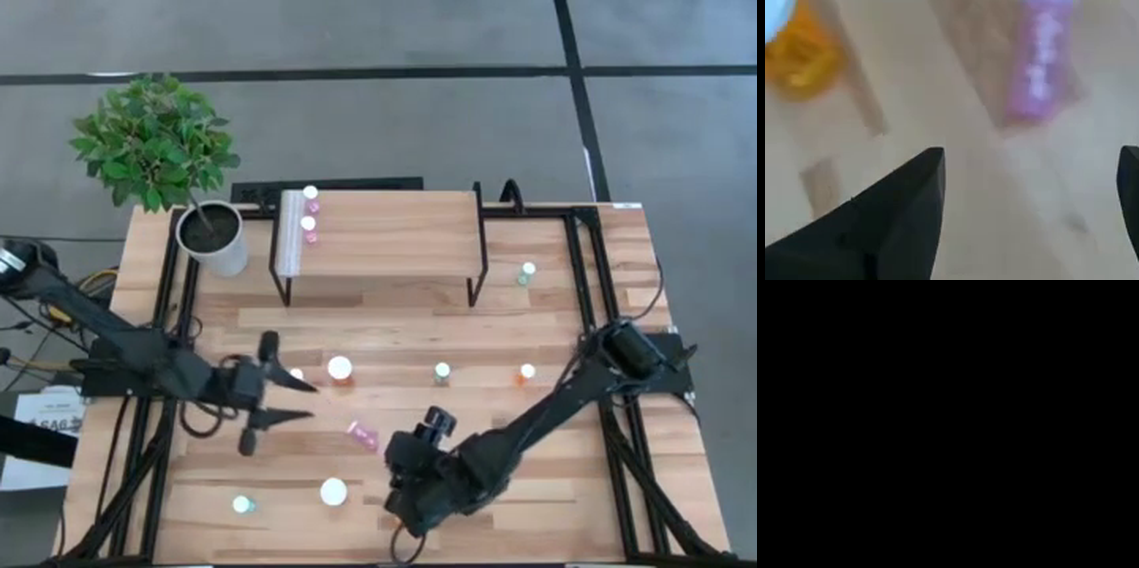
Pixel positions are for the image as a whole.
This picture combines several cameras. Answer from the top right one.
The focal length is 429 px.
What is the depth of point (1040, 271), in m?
0.18
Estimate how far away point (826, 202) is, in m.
0.18
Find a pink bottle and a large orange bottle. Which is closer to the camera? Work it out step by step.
Pink bottle: pixel (1040, 50), depth ≈ 21.0 cm
Large orange bottle: pixel (765, 25), depth ≈ 13.6 cm
Compare the depths: 13.6 < 21.0
Answer: large orange bottle
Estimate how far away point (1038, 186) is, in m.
0.19
